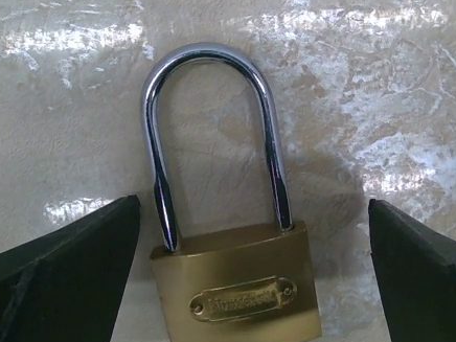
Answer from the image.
(1) To get to the steel shackle, does the brass padlock need to travel up or down in the frame?
Solution: Up.
(2) Is my hand over to the right of the steel shackle? (yes/no)
Solution: Yes.
(3) Would 2 centimeters of travel straight ahead put the fingertips further forward than the steel shackle? (yes/no)
Solution: No.
